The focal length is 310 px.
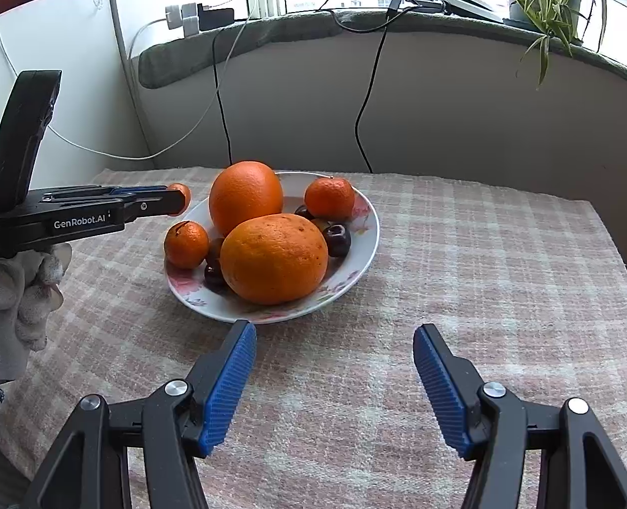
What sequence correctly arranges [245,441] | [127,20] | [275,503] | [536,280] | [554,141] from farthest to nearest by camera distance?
1. [127,20]
2. [554,141]
3. [536,280]
4. [245,441]
5. [275,503]

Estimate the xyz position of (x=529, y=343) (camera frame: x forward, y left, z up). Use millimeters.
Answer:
(177, -155, -66)

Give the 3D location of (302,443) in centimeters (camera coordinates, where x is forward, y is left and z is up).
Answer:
(15.4, 0.8, -10.9)

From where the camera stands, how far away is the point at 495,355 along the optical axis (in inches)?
6.96

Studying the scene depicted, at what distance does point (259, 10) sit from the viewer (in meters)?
0.913

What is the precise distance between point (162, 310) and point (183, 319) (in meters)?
0.027

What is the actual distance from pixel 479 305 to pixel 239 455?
0.198 metres

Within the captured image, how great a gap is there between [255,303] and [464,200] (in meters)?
0.244

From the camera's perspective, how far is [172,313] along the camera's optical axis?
0.237 meters

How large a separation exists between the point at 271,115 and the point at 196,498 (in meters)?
0.501

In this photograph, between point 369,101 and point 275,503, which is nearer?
point 275,503

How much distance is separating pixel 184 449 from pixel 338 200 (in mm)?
212

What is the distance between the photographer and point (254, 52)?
0.399 m

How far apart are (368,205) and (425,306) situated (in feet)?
0.315

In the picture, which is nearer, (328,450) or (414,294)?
(328,450)

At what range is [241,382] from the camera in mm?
100

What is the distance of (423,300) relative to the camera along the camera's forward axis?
0.221 meters

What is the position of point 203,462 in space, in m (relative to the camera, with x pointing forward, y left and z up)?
(0.147, 0.068, -0.125)

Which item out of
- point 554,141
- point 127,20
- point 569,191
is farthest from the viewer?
point 127,20

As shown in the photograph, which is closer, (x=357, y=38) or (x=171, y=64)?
(x=357, y=38)

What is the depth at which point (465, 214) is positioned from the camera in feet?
0.945

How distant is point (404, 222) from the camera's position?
0.946 feet

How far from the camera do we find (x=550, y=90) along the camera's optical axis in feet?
0.985
